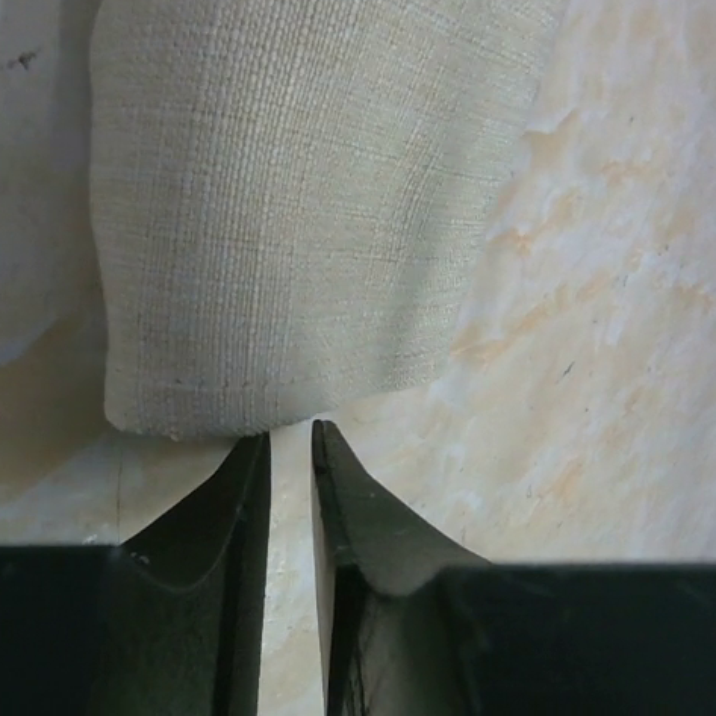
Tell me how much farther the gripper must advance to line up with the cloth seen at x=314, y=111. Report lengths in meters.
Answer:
0.019 meters
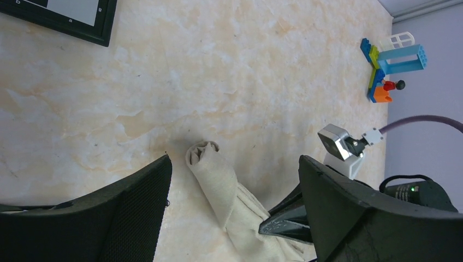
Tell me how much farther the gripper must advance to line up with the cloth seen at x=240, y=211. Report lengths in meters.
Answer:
0.036 meters
